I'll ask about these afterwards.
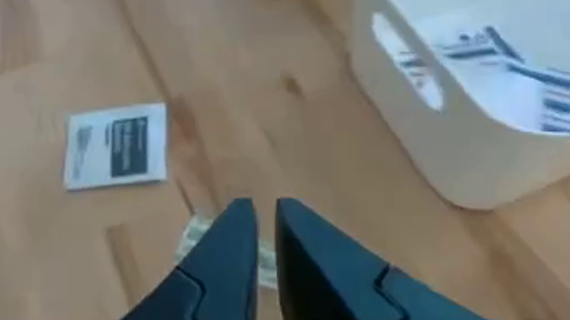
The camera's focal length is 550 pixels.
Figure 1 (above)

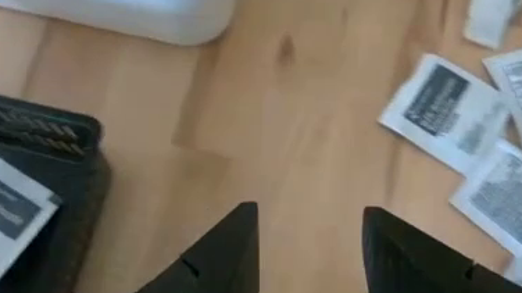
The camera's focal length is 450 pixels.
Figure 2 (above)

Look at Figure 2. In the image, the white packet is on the right.
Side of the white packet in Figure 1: left.
